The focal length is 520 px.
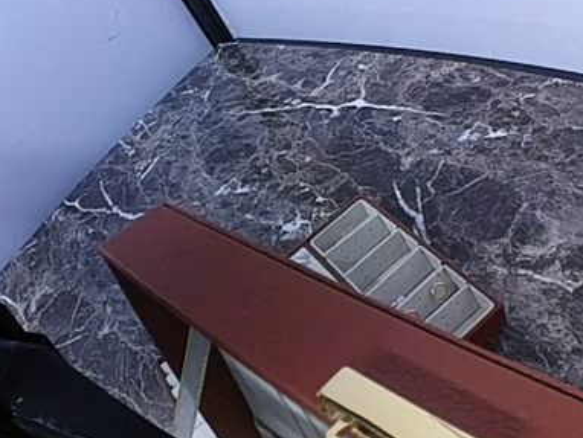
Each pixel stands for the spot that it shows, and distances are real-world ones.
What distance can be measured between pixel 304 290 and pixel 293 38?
0.686 m

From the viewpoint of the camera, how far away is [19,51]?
0.642 metres

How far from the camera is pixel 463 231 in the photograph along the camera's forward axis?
0.373m

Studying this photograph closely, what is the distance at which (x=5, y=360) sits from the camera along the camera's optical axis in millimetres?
116

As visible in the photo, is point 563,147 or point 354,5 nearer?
point 563,147

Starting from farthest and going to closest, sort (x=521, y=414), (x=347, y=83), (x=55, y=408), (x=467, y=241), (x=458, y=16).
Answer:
(x=347, y=83) > (x=458, y=16) > (x=467, y=241) > (x=55, y=408) > (x=521, y=414)

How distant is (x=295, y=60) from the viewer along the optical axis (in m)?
0.652

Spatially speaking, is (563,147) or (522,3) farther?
(522,3)

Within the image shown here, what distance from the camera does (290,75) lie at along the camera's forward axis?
62.9 centimetres

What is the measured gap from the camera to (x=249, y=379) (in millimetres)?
181

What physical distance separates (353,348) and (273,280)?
0.029 meters

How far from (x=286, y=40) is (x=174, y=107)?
19.3 centimetres

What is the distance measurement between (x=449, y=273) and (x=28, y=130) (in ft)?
2.038

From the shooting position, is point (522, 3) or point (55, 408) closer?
point (55, 408)

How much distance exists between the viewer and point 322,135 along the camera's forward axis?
52.3 cm

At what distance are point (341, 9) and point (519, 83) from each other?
0.264m

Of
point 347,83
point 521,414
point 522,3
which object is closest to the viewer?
point 521,414

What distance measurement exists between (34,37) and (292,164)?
0.441 metres

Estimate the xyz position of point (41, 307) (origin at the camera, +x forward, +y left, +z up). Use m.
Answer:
(0.555, 0.289, -0.102)

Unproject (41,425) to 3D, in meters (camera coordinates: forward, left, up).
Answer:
(0.110, 0.060, -0.049)

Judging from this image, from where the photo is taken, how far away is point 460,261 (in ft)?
1.171

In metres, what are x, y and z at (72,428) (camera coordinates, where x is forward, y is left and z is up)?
(0.111, 0.052, -0.050)

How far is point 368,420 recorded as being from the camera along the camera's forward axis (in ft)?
0.260
